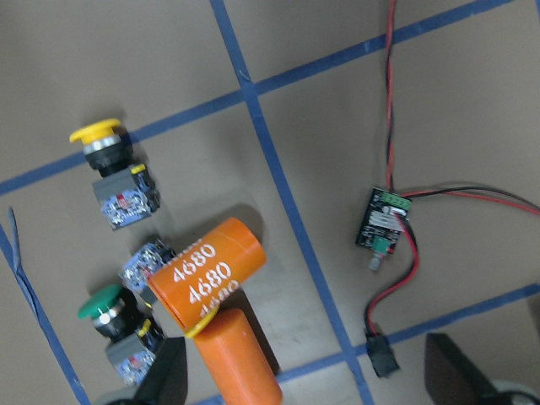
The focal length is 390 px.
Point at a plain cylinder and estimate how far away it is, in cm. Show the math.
Location: (240, 363)
Edge pixels: (213, 377), (262, 352)
Apparent size = √((262 − 213)² + (377 − 352)²) = 55 px
True size ≈ 4.4 cm
Distance from the camera = focal length × true size / apparent size = 390 × 4.4 / 55 = 31.2 cm
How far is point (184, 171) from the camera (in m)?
0.320
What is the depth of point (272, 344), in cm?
34.8
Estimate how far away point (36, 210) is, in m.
0.325
